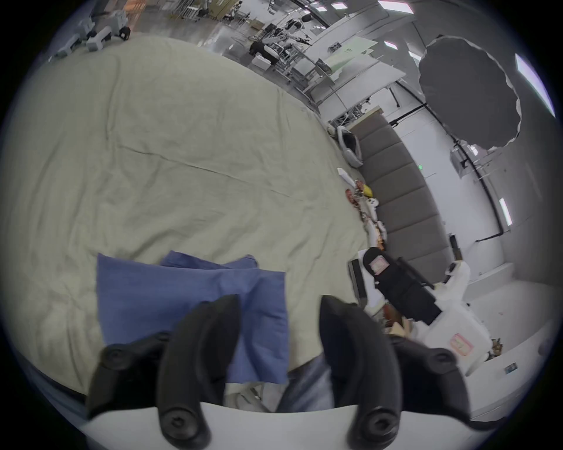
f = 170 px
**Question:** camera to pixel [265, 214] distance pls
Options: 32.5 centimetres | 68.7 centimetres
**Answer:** 32.5 centimetres

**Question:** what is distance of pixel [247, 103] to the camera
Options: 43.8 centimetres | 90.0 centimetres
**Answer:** 43.8 centimetres

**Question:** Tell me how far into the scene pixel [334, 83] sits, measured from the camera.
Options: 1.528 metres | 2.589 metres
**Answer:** 2.589 metres

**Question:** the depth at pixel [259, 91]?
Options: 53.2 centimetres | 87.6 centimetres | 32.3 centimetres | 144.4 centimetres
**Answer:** 53.2 centimetres

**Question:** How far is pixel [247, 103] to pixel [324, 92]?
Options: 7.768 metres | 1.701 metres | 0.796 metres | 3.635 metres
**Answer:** 3.635 metres

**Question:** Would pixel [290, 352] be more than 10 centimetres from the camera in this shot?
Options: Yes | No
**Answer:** Yes

